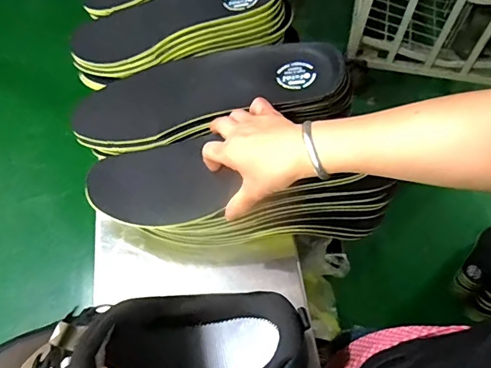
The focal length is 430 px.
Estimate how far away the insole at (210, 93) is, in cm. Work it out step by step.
Edge pixels: (72, 121), (346, 72)
Real span ≈ 32.3 cm
Apparent span = √((346 - 72)² + (121 - 72)²) = 278 px
Depth = focal length × real span / apparent span = 430 × 32.3 / 278 = 50.0 cm
